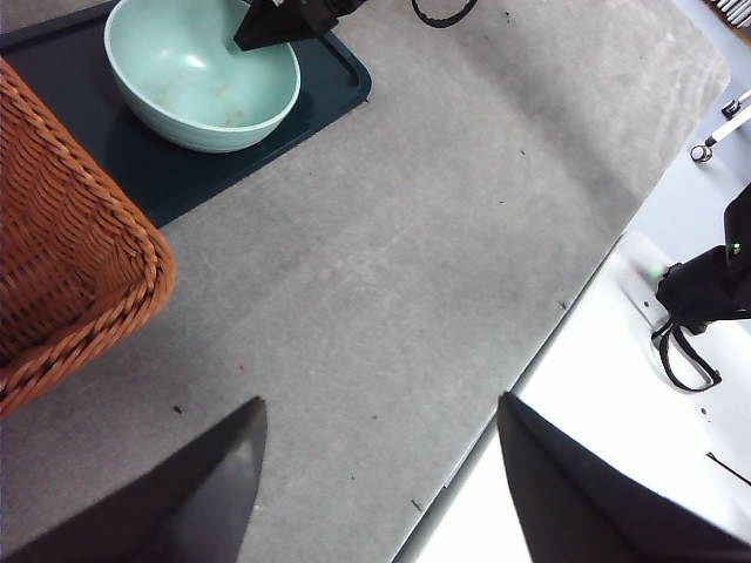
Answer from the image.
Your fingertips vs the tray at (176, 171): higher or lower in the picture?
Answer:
Lower.
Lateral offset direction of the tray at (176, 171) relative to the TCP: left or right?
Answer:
Left.
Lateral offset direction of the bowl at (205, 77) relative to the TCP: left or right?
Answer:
Left.
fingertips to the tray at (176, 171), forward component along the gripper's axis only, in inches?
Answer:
10.4 inches.
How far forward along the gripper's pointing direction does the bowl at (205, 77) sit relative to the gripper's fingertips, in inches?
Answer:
12.8 inches.
